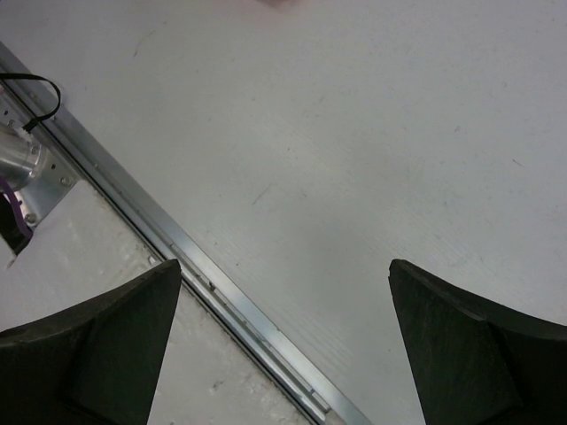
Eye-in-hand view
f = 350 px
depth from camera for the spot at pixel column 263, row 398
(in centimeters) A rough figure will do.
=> 32 centimeters
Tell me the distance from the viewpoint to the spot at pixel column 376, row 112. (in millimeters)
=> 363 millimeters
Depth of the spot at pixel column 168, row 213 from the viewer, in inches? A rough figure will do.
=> 15 inches
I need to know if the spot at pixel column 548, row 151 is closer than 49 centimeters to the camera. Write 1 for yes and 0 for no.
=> 1
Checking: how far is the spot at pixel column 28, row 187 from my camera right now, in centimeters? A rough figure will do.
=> 41 centimeters
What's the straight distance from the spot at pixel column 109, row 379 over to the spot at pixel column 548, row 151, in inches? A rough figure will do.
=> 15 inches
